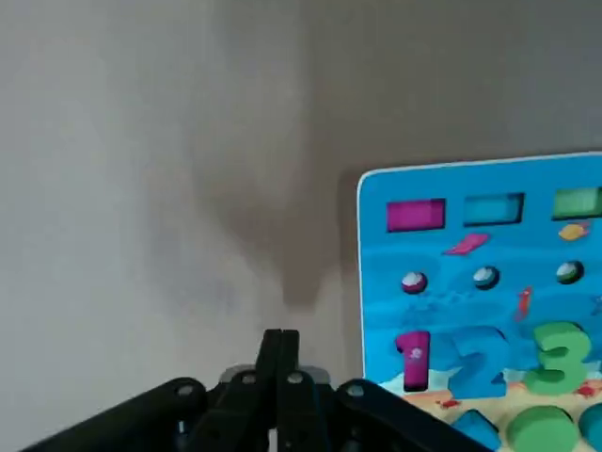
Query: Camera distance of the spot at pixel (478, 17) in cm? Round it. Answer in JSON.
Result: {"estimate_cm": 13}
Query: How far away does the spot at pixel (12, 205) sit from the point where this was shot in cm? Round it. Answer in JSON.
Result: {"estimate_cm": 17}
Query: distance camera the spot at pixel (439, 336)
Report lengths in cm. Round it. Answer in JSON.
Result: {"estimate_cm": 18}
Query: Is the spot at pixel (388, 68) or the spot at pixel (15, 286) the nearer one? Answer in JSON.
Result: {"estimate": "spot at pixel (388, 68)"}
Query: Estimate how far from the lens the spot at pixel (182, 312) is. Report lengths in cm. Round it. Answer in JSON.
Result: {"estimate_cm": 18}
